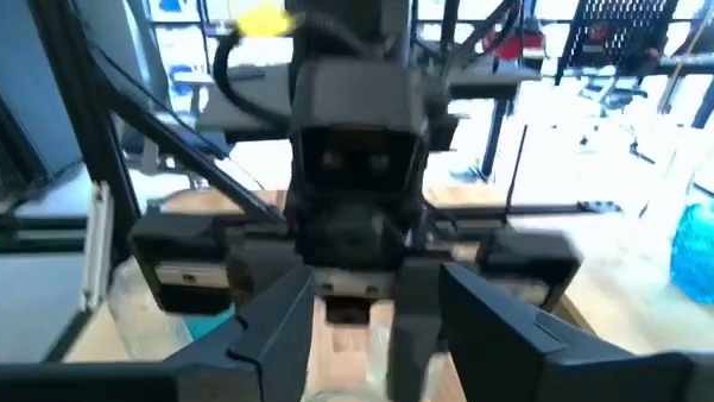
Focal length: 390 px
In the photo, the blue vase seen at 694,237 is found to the right of the gripper.
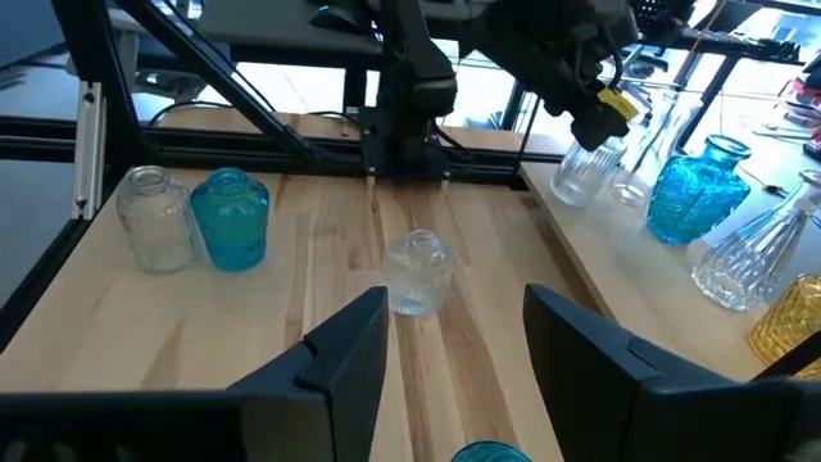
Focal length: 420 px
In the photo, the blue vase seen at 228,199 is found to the left of the gripper.
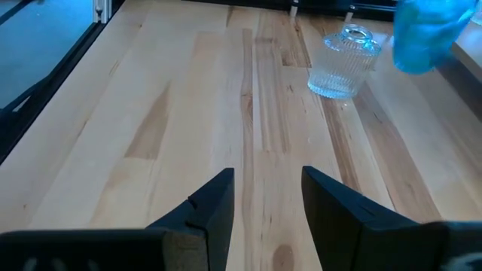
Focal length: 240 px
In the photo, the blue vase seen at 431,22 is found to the right of the gripper.
